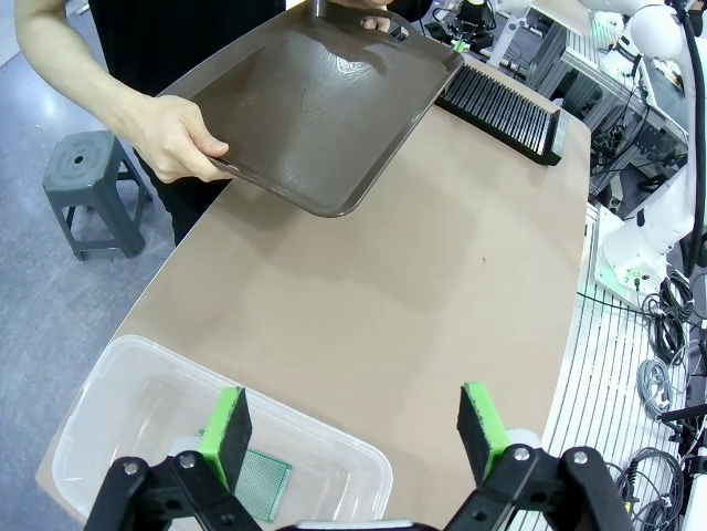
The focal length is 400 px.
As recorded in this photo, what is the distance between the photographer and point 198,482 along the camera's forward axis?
0.085m

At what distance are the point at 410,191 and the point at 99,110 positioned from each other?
477mm

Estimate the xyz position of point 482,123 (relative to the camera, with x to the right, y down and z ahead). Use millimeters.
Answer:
(259, -296, 740)

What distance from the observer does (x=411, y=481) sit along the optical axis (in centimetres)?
44.8

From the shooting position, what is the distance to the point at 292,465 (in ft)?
1.422

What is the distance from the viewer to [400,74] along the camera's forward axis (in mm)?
514

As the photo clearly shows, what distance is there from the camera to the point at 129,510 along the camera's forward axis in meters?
0.074

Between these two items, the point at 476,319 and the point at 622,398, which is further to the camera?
the point at 622,398

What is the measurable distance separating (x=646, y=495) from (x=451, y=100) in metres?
0.968

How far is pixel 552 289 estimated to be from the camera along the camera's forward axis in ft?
2.027

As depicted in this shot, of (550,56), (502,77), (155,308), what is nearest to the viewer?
(155,308)

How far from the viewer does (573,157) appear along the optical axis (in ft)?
2.597

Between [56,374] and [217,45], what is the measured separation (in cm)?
129.4

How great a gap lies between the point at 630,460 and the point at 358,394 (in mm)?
662

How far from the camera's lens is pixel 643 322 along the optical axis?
80.2cm

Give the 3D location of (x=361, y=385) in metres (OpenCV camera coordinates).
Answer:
(0.010, 0.146, 0.492)

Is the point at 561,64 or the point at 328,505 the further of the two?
the point at 561,64

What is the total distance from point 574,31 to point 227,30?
4.780 feet

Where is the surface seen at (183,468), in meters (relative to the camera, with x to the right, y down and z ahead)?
(-0.045, 0.052, 0.090)

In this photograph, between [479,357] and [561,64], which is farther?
[561,64]

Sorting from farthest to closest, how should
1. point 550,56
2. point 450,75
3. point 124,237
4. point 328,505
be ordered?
1. point 550,56
2. point 124,237
3. point 450,75
4. point 328,505

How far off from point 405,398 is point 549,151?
57.0 centimetres

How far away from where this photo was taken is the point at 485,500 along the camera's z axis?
3.17 inches
